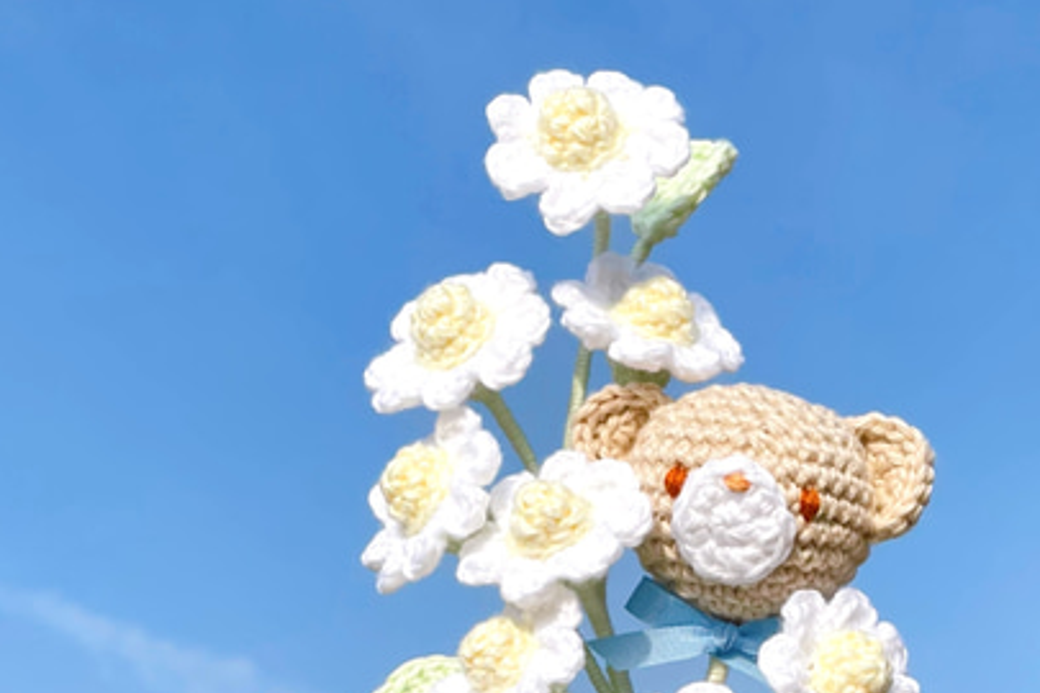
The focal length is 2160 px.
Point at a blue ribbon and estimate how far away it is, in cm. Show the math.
Position in the image: (681, 635)
Endpoints: (591, 640), (766, 640)
Span in the image = 766 - 591 = 175 px
Actual span ≈ 2.9 cm
Depth = focal length * actual span / span in the image = 2160 * 2.9 / 175 = 35.8 cm
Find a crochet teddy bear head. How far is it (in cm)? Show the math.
Position in the image: (758, 488)
Endpoints: (573, 445), (918, 514)
Span in the image = sqrt((918 - 573)^2 + (514 - 445)^2) = 352 px
Actual span ≈ 5.8 cm
Depth = focal length * actual span / span in the image = 2160 * 5.8 / 352 = 35.6 cm
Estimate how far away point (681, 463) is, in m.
0.353
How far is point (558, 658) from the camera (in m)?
0.342
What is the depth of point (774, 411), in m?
0.359
